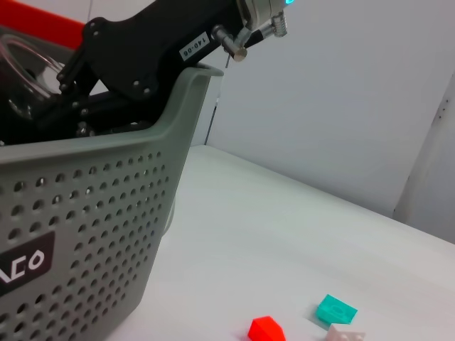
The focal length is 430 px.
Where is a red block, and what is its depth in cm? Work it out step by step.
Position in the image: (266, 329)
Endpoints: (249, 328), (282, 328)
Apparent size = 282 − 249 = 33 px
True size ≈ 2.5 cm
Distance = focal length × true size ÷ apparent size = 430 × 2.5 ÷ 33 = 32.6 cm
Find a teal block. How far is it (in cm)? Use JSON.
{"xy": [335, 310], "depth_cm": 40.1}
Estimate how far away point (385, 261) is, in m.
0.573
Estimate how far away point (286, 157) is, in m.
0.855
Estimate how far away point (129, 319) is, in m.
0.319
